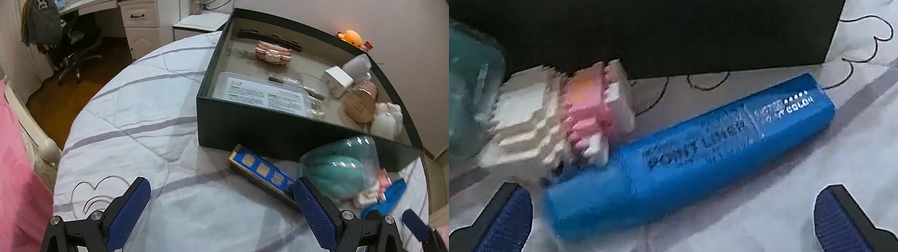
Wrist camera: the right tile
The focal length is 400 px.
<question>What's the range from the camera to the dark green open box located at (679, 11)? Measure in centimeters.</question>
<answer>Somewhere near 13cm.</answer>
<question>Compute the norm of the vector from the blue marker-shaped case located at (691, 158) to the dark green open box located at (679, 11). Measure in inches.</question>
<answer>2in or so.</answer>
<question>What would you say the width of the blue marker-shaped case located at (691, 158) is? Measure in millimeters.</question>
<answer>It measures about 26mm.</answer>
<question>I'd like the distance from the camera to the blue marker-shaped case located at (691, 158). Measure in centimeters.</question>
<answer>I'd say 12cm.</answer>
